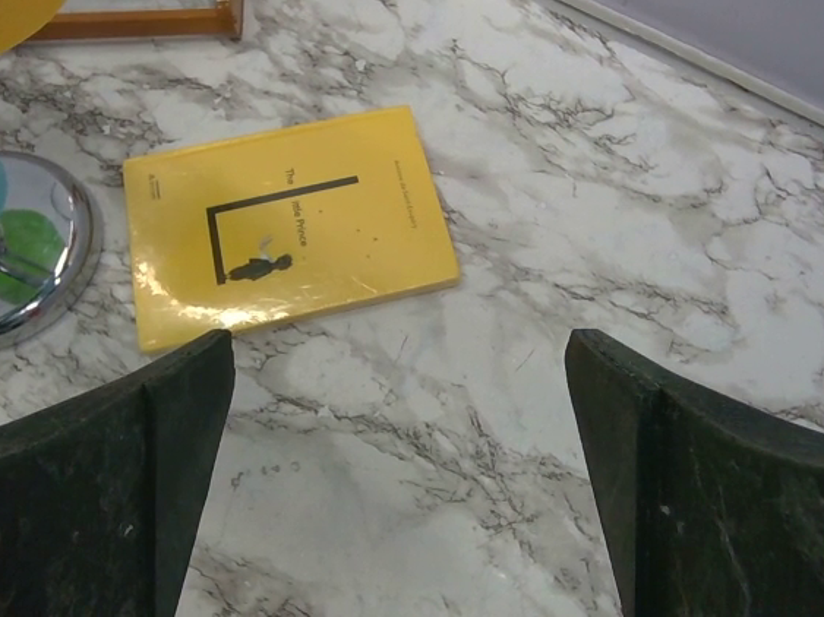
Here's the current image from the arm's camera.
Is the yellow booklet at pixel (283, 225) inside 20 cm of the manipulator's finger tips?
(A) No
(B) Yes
(A)
